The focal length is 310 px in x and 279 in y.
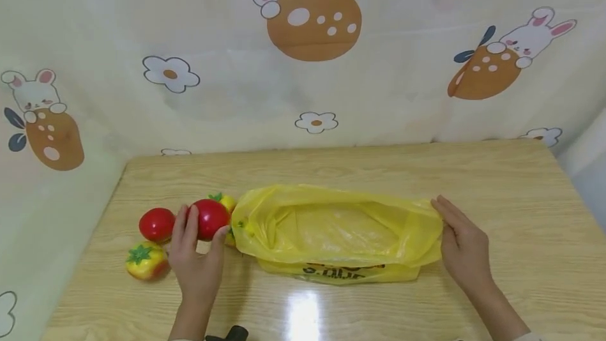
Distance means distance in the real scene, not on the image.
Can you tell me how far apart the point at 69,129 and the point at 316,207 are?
0.509m

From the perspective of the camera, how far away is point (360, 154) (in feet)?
2.459

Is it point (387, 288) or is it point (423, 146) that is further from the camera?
point (423, 146)

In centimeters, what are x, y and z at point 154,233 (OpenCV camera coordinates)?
(-28.8, 13.5, 62.3)

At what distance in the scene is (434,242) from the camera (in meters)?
0.537

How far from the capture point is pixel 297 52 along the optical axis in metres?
0.469

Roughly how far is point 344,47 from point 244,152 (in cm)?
40.2

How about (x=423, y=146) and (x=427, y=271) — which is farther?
(x=423, y=146)

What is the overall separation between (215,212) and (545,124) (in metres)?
0.722

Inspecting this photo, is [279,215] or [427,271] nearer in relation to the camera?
[427,271]

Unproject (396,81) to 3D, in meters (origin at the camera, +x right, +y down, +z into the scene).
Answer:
(0.162, -0.172, 0.533)

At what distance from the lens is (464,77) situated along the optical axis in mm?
551

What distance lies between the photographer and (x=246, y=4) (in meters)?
0.392

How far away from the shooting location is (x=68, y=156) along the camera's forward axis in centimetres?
60.0

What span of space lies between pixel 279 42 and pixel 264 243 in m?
0.377

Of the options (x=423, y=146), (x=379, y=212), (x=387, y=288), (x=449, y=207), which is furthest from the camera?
(x=423, y=146)

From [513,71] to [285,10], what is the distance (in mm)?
428

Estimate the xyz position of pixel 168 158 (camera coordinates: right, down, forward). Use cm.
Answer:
(-33.0, -3.4, 77.1)

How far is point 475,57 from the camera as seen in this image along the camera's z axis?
20.37 inches

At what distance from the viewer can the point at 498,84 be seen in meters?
0.571

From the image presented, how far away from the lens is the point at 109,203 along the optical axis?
2.405 feet

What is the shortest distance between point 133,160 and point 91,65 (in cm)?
31.7

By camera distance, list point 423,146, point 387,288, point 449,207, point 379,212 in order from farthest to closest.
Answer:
point 423,146 > point 379,212 > point 387,288 > point 449,207
